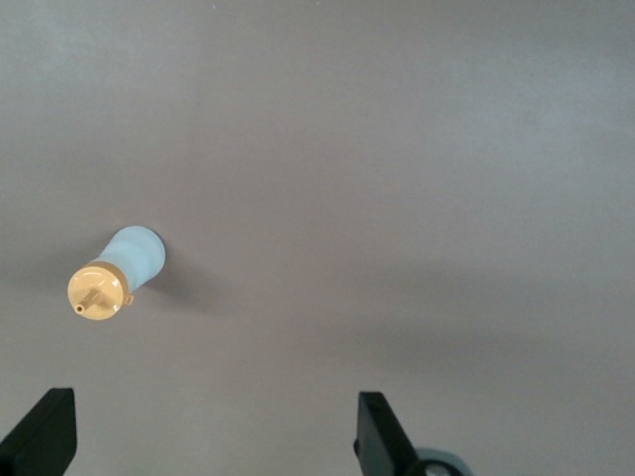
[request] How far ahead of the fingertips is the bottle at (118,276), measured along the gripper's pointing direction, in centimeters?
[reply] 28.7 cm along the approach axis.
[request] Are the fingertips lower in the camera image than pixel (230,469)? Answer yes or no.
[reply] No.
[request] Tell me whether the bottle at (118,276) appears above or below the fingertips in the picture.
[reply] The bottle at (118,276) appears above the fingertips in the picture.
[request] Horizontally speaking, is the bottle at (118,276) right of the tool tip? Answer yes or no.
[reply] no
